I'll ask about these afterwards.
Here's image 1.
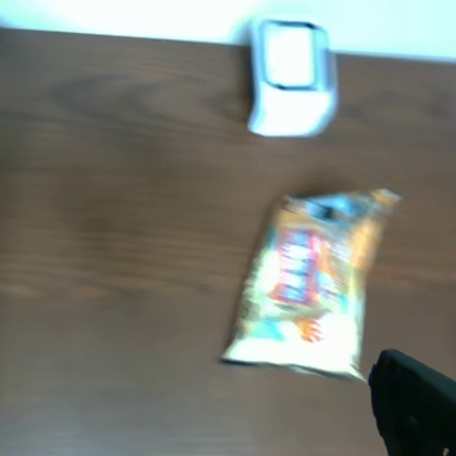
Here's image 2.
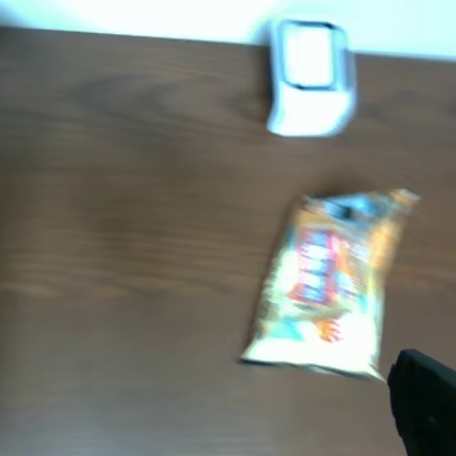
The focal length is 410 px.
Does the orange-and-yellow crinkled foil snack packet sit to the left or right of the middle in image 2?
right
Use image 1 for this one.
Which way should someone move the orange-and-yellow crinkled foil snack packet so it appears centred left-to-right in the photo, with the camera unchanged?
left
